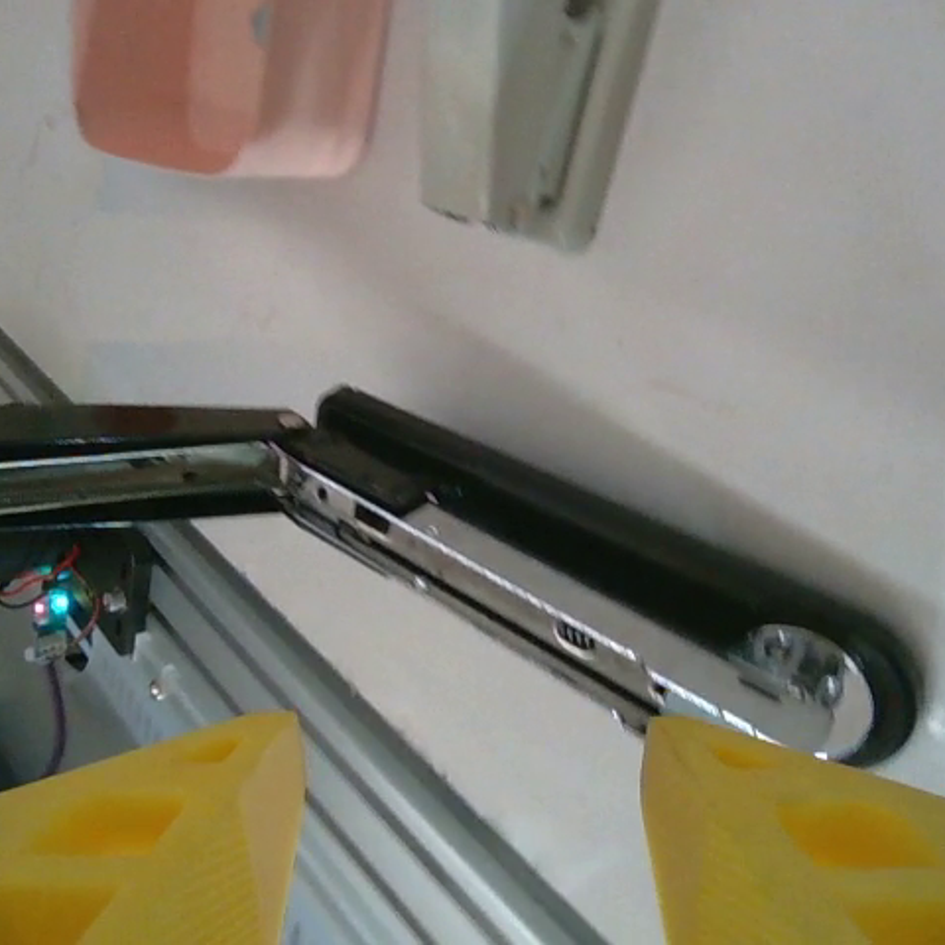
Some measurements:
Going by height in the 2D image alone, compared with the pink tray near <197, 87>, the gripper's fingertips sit lower.
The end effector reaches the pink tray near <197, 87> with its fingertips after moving 11 centimeters to the left, 7 centimeters up and 26 centimeters forward.
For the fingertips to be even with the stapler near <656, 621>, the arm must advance 5 centimeters.
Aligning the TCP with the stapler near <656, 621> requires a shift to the right.
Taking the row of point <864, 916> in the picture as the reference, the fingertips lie above it.
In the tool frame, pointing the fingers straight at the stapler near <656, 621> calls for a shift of 4 centimeters to the right and 2 centimeters down.
